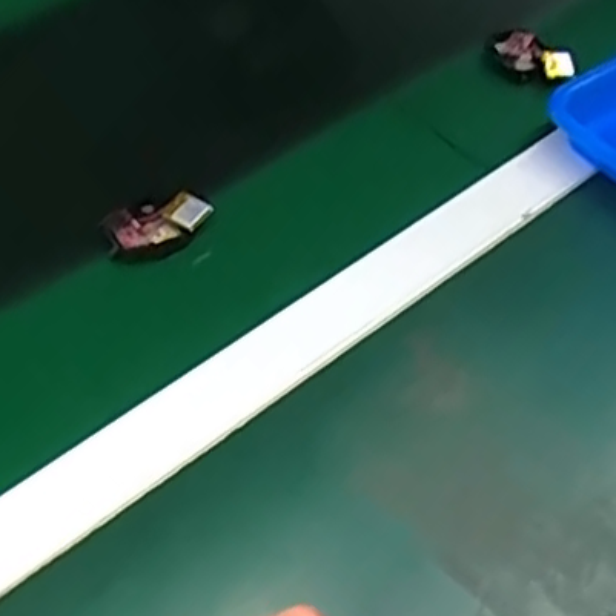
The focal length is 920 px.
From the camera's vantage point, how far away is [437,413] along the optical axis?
46.3 cm

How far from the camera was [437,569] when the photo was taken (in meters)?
0.40

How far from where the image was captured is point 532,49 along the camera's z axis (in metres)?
0.65

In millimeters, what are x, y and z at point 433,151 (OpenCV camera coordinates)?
(79, -95, 602)

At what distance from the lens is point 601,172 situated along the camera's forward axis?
1.919 feet

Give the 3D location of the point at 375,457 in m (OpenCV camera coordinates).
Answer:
(0.033, 0.073, 0.441)

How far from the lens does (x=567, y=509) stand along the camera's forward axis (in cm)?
43.1

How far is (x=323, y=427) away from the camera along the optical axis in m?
0.45

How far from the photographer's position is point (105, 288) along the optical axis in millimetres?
559

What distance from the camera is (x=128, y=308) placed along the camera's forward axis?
0.56 m

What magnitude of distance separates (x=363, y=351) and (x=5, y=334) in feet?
0.76

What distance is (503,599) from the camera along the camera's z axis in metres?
0.39

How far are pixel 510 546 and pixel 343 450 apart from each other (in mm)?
90

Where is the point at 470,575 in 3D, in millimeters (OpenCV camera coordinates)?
(73, 120, 403)
